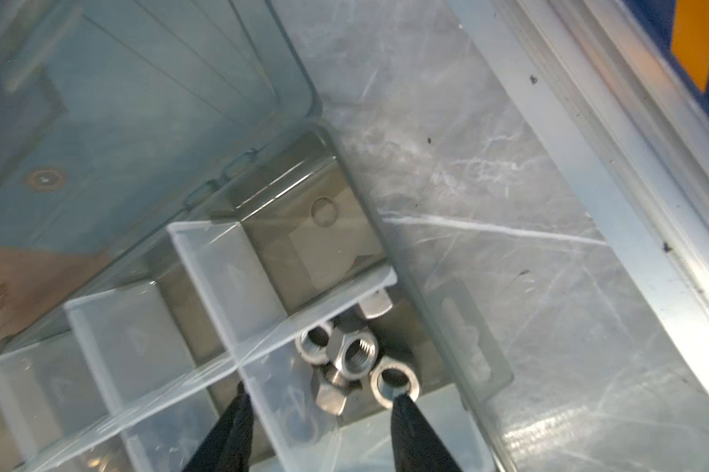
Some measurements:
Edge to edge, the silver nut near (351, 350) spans 26 millimetres.
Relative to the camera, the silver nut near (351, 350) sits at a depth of 159 millimetres.
